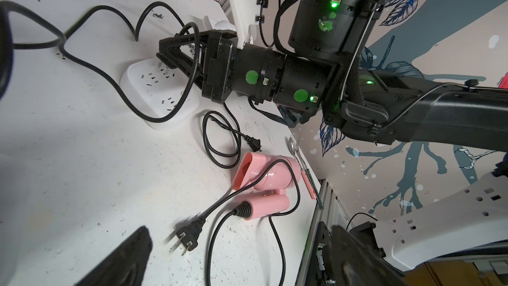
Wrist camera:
Q1. Were the photo printed and hung upside down on a wall, which of the black plug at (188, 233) or the white power strip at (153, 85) would be seen nearer the ceiling?
A1. The black plug.

Q2. Gripper shoves the white power strip sideways, camera view: which way does it go, right or left?
A2. Left.

Q3. Scanning the camera image from right to left, does the white power strip show up later than the gripper?
A3. Yes.

